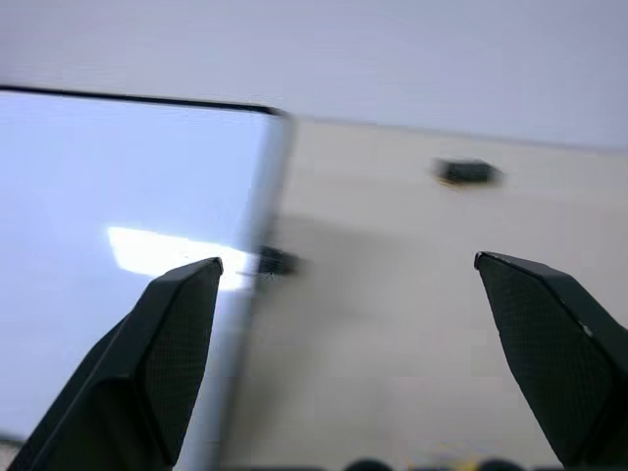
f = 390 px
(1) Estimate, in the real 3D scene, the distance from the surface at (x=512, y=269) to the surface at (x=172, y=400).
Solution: 0.076 m
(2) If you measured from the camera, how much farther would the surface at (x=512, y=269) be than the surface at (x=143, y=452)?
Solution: 0.021 m
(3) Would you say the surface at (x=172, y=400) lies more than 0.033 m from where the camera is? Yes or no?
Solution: yes
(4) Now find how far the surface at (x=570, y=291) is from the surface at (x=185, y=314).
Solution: 0.074 m
